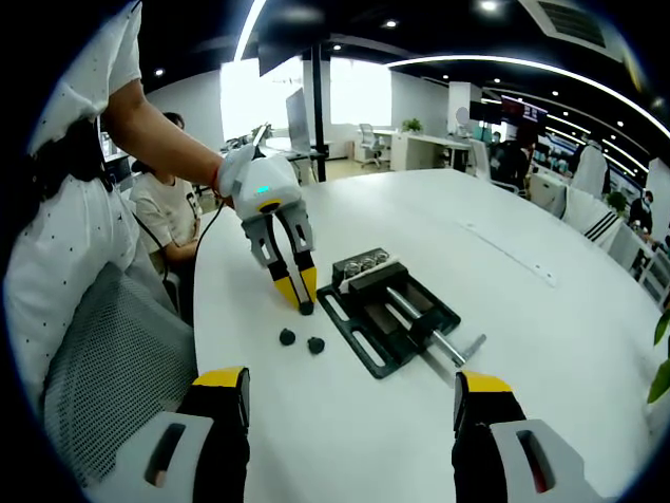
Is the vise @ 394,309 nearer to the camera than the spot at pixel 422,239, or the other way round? the vise @ 394,309
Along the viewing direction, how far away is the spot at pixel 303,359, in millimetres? approx. 226 millimetres
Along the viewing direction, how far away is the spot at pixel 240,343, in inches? approx. 9.6 inches
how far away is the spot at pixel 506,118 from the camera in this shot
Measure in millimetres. approx. 1744 millimetres
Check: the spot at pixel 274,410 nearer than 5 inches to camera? no
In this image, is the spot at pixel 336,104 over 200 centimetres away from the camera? yes
